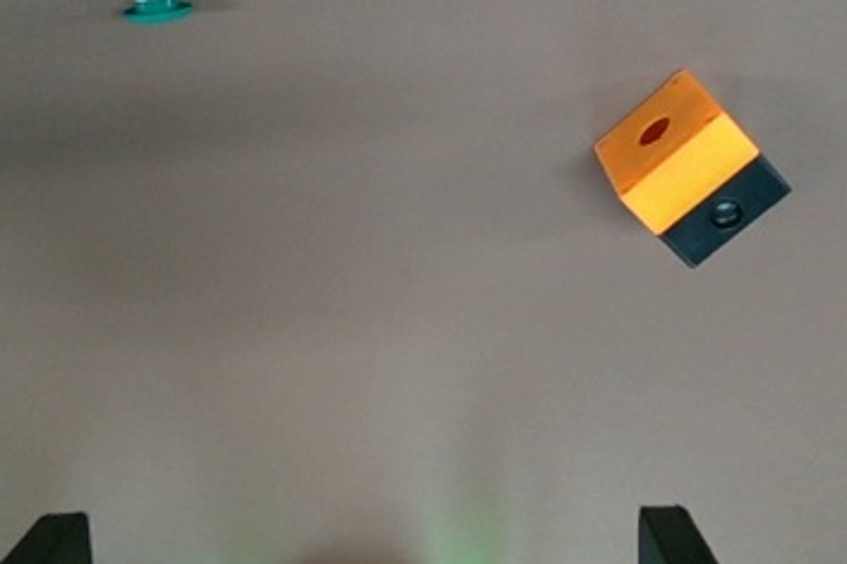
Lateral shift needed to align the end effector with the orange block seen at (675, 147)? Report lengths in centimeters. right 14.7 centimeters
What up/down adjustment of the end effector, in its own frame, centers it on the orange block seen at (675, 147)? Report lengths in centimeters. up 4.1 centimeters
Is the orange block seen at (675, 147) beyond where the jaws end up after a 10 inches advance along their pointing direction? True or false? true
